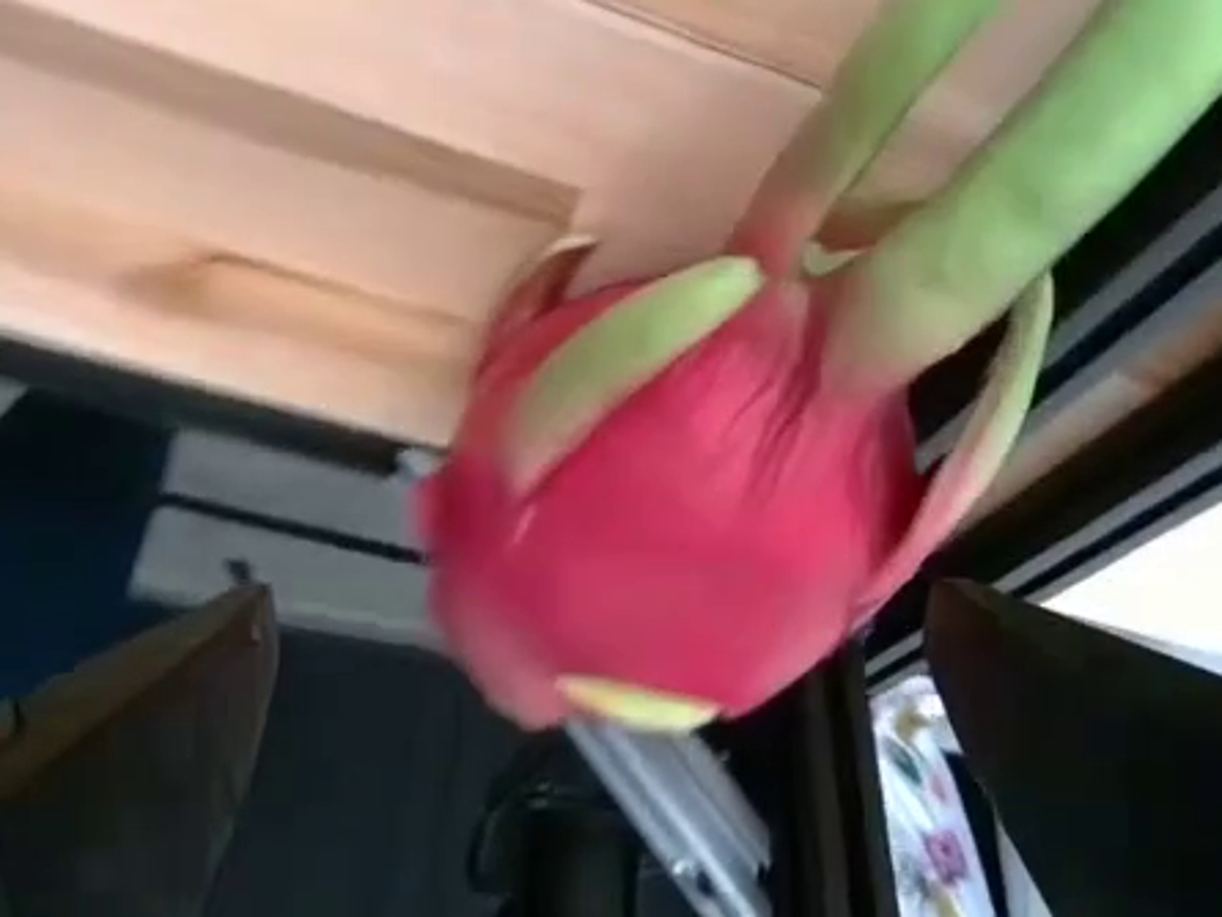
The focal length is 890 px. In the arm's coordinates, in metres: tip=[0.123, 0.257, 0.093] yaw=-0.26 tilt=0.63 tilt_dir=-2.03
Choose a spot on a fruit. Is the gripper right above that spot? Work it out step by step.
Fruit: pixel (679, 520)
Spot straight below the gripper: (668, 110)
Offset right in the image ≈ 0.010 m
Offset up in the image ≈ -0.035 m
Image right, in the arm's axes = (cos(yaw), sin(yaw)) = (cos(-0.26), sin(-0.26)) = (0.966, -0.257)
Image up, in the arm's axes = (-sin(yaw), cos(yaw)) = (0.257, 0.966)
Move = offset right × image right + offset up × image up = 0.010 × (0.966, -0.257) + (-0.035) × (0.257, 0.966) = (0.001, -0.036) m
New position = tip + move = (0.123, 0.257) + (0.001, -0.036) = (0.124, 0.221) m
Length of the move = √(0.001² + (-0.036)²) = 0.036 m
Lined up (within 0.02 m)? 0.036 ≥ 0.02, so no
